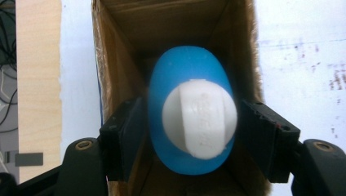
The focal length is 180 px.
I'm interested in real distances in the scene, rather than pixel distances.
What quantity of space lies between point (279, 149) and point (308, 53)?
10.93 inches

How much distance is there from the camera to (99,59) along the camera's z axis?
0.360 ft

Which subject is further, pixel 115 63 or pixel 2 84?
pixel 2 84

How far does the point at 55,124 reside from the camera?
0.944ft

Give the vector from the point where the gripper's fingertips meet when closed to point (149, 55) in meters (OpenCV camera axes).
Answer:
(-0.041, -0.065, 0.125)

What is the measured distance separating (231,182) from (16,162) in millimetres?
344

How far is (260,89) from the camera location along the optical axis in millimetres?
97

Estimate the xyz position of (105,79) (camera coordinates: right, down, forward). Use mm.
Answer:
(-43, -12, 112)

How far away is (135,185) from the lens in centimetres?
15.1

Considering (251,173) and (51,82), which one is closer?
(251,173)

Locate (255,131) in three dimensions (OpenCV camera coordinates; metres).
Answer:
(0.038, 0.015, 0.082)

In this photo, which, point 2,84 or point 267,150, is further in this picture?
point 2,84

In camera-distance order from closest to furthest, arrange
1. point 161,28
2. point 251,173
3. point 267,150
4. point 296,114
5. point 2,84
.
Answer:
point 267,150
point 251,173
point 161,28
point 296,114
point 2,84

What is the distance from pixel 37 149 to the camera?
0.290m

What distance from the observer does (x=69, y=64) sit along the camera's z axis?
0.938 ft

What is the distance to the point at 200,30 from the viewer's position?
17.6 centimetres

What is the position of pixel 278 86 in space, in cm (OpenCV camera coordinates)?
(16.0, -1.8, 27.0)

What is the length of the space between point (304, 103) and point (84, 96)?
343mm

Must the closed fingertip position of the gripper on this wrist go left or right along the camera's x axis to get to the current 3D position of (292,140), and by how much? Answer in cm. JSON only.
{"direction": "right", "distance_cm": 3.6}

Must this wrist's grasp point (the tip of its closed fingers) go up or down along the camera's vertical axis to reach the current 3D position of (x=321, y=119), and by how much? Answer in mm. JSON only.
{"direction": "down", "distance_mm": 25}

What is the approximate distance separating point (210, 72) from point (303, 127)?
25.9cm

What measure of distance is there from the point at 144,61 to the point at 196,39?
88mm

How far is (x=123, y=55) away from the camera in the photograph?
152 millimetres

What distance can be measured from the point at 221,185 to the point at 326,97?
0.240 m

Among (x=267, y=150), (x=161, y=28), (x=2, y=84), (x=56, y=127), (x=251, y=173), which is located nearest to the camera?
(x=267, y=150)

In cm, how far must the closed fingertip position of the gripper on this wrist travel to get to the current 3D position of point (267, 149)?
5.2

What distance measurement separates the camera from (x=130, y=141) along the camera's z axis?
79 millimetres
